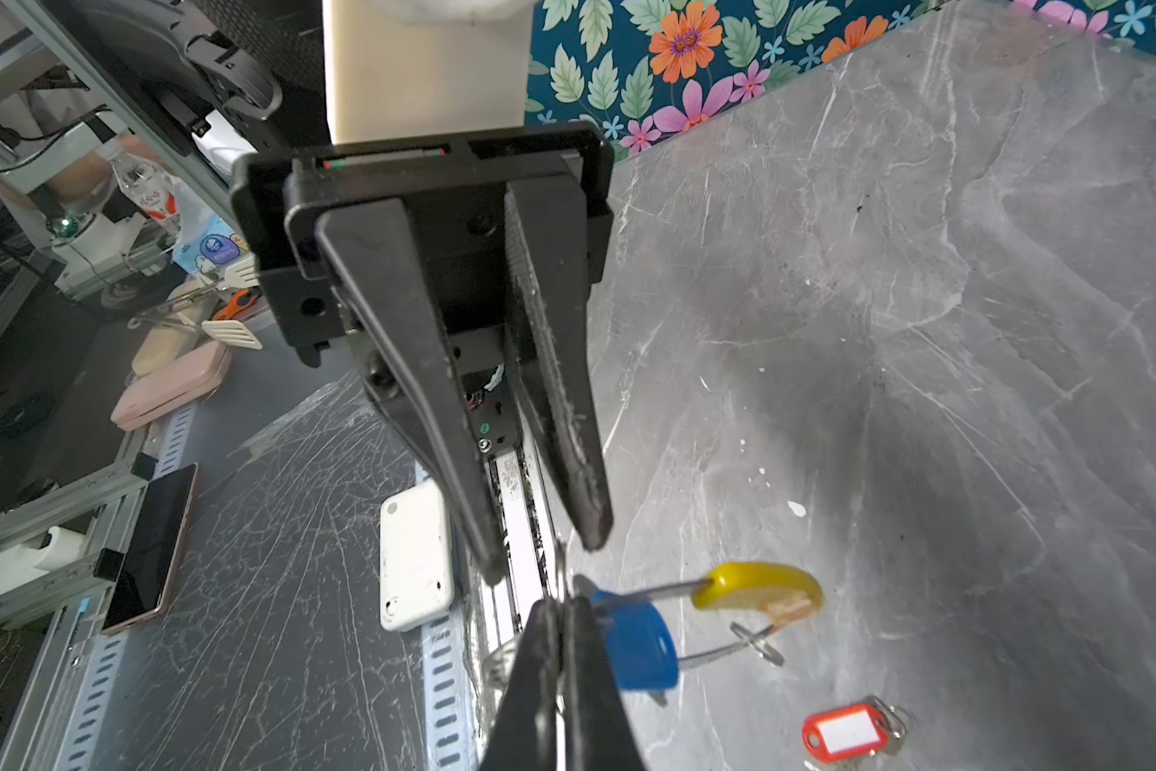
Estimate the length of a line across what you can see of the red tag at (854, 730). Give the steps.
Physical size ~ 5.1 cm
Edges: (803, 742), (889, 723)
Size in pixels = sqrt((889 - 803)**2 + (742 - 723)**2) = 88 px
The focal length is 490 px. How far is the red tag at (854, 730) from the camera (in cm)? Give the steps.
Distance from the camera = focal length * physical size / size in pixels = 490 * 5.1 / 88 = 28.4 cm
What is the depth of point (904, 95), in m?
0.583
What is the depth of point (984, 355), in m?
0.390
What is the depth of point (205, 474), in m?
0.600
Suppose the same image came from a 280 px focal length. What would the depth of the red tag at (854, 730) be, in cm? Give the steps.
Distance from the camera = focal length * physical size / size in pixels = 280 * 5.1 / 88 = 16.2 cm
